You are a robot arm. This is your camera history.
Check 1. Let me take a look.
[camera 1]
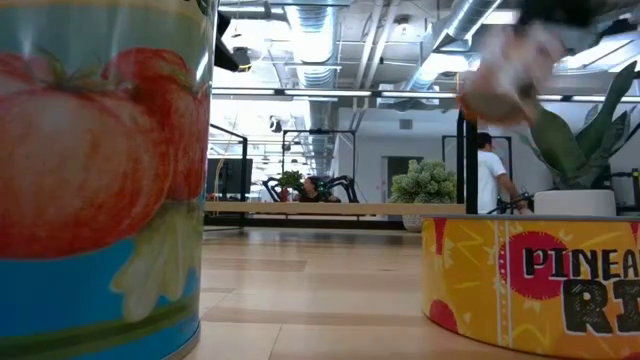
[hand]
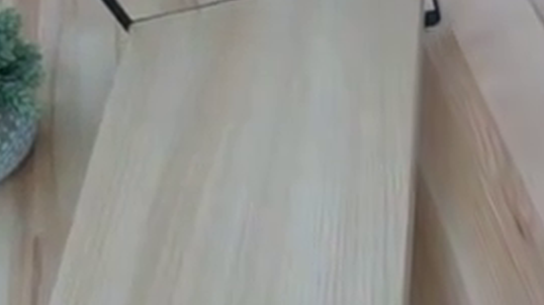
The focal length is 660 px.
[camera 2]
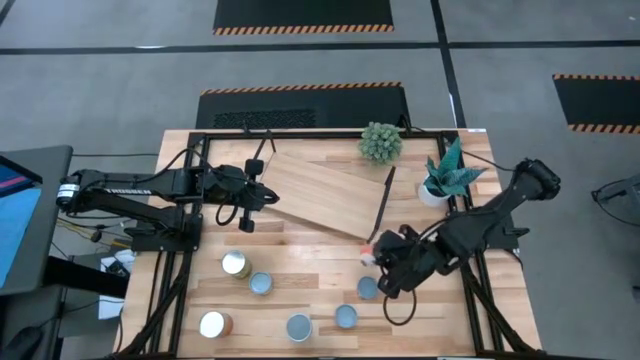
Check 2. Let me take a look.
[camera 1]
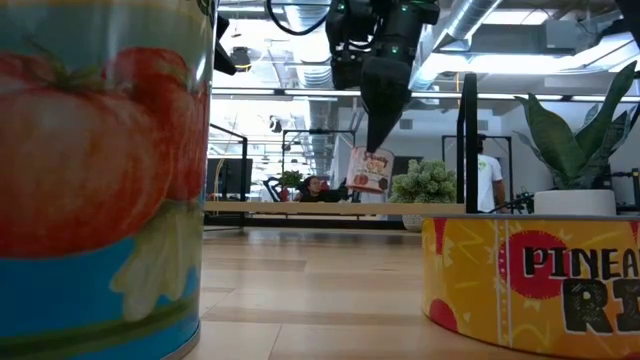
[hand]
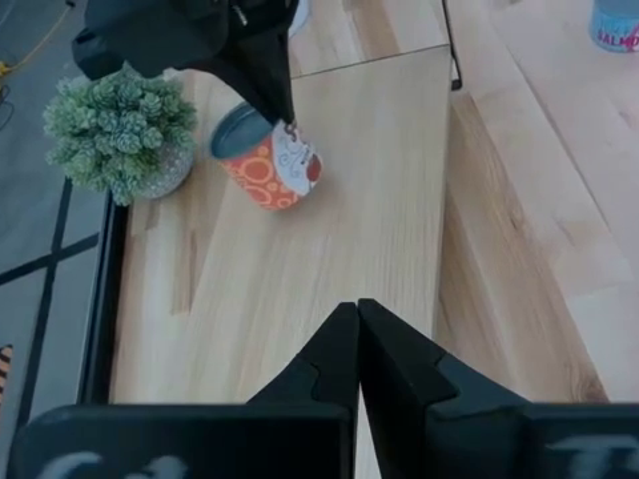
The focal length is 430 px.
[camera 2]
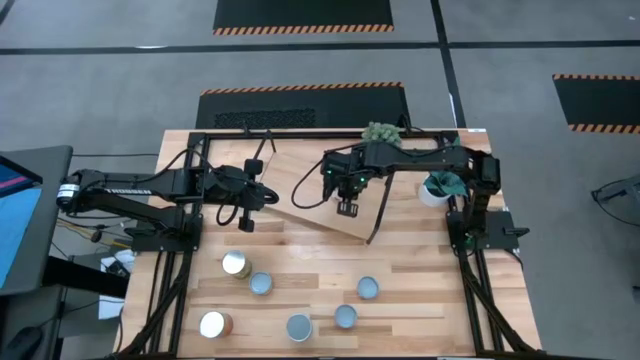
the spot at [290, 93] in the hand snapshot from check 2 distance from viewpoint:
0.270 m
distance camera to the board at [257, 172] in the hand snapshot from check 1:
0.344 m
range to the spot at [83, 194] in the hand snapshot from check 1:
0.382 m
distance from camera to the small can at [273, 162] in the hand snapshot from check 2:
0.290 m
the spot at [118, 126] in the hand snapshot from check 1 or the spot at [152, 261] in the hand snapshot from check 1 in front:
The spot at [152, 261] in the hand snapshot from check 1
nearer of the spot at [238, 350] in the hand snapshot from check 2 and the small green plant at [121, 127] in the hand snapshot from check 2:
The spot at [238, 350] in the hand snapshot from check 2
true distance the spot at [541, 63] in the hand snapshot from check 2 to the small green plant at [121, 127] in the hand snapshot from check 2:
0.375 m
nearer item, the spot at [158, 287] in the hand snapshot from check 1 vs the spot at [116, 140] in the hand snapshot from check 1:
The spot at [158, 287] in the hand snapshot from check 1
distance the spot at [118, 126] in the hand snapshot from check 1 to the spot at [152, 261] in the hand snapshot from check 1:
0.104 m
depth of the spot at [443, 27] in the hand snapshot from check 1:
0.410 m
